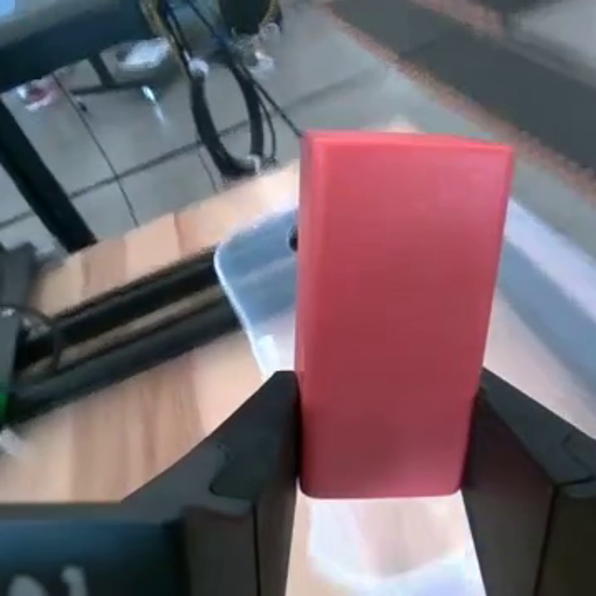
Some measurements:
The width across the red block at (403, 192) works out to 1.2 inches.
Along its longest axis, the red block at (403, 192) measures 2.3 inches.
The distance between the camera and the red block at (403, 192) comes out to 3.1 inches.
